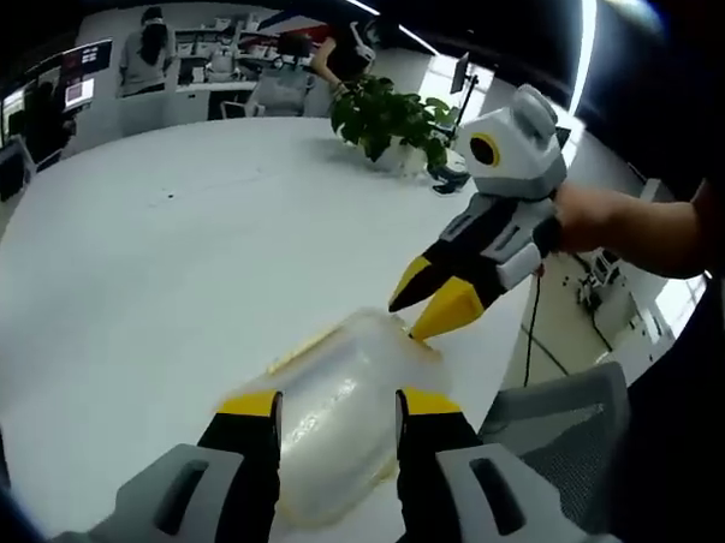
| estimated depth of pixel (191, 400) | 172 mm. |
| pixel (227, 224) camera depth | 353 mm. |
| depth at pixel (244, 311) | 259 mm. |
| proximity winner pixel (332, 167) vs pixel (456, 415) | Pixel (456, 415). |
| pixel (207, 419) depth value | 166 mm. |
